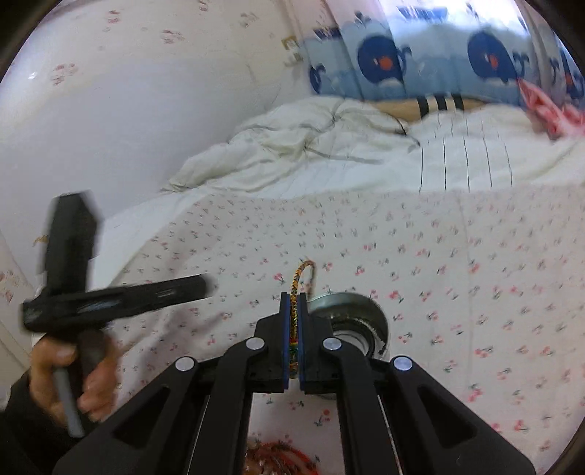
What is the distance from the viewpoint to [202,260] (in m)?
0.443

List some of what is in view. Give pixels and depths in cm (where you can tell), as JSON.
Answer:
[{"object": "white wall", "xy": [128, 110], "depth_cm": 52.8}, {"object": "braided multicolour bracelet", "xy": [295, 286]}, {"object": "black cord bracelet", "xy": [360, 334]}]

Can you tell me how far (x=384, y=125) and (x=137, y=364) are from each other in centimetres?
94.2

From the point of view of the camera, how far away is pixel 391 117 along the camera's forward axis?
66.9 cm

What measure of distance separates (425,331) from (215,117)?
100.6 centimetres

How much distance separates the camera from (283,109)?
0.777 m

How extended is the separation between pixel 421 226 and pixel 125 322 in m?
0.525

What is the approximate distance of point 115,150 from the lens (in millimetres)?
534

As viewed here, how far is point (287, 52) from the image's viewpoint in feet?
2.523

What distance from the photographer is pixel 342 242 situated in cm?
33.9

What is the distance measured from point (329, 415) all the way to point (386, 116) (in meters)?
0.870

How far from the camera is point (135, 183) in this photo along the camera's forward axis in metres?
0.616

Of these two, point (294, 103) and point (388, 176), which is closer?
point (388, 176)

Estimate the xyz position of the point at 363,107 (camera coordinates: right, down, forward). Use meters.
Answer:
(0.269, -0.527, 0.715)

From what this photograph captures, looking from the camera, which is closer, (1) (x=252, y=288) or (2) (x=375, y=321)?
(2) (x=375, y=321)

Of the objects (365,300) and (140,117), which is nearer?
(365,300)

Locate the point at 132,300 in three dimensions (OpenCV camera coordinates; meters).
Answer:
(-0.098, 0.034, 0.108)

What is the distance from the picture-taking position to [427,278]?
0.235 metres
